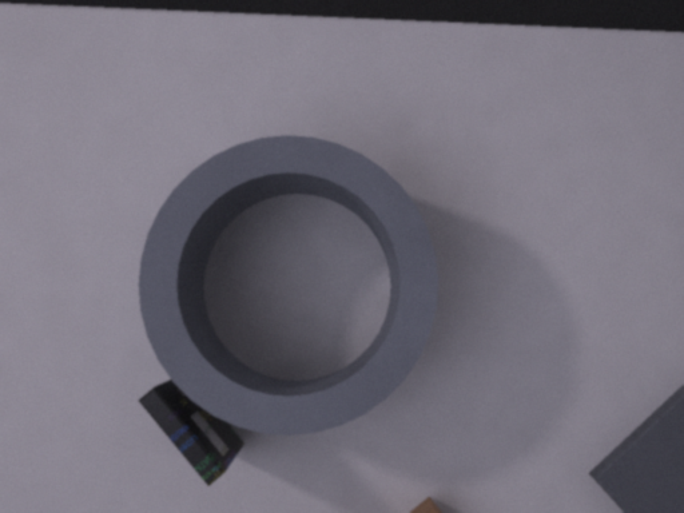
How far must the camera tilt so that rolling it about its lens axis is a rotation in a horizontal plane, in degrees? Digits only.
4
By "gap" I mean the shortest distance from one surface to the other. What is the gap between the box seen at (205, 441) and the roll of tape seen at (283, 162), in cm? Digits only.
0.5
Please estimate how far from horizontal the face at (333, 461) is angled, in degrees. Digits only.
0
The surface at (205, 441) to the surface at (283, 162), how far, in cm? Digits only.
9.9
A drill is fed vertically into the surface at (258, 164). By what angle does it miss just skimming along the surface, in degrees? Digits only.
90
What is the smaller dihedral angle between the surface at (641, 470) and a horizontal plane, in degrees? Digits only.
0
